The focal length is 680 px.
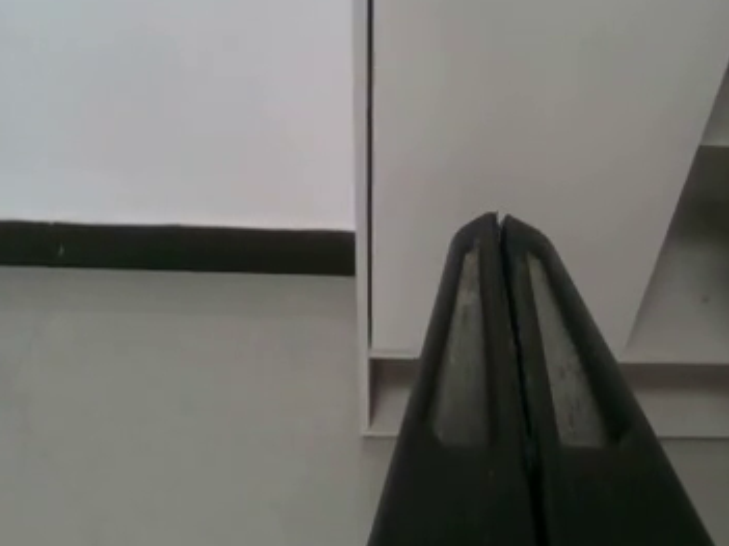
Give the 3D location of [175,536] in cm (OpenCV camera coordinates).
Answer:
(-15.5, 22.0, 57.9)

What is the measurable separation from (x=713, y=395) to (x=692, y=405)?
2.7 centimetres

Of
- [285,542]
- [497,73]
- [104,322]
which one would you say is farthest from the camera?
[104,322]

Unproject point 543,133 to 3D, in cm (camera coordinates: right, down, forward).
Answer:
(11.8, -9.2, 43.2)

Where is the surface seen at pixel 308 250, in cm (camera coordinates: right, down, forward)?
(-6.0, -2.6, 76.4)

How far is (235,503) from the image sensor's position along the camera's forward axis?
59.9 centimetres

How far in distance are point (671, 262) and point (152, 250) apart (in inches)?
21.66

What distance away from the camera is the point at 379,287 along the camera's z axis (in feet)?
1.720

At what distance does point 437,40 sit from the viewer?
1.313 ft

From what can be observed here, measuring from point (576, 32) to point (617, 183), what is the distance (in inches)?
4.41

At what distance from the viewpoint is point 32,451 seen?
0.637 m

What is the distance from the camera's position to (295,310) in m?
0.745

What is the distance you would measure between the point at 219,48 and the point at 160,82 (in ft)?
0.224

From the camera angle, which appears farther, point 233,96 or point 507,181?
point 233,96

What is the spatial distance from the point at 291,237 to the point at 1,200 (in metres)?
0.302

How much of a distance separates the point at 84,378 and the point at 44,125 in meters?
0.252

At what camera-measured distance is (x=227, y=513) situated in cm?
59.3

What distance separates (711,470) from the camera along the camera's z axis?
620 mm

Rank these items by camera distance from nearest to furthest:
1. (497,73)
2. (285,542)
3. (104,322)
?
(497,73)
(285,542)
(104,322)

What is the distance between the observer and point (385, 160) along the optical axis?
0.454 meters

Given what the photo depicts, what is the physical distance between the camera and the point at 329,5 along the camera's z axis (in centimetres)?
61.0

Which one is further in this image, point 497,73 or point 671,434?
point 671,434
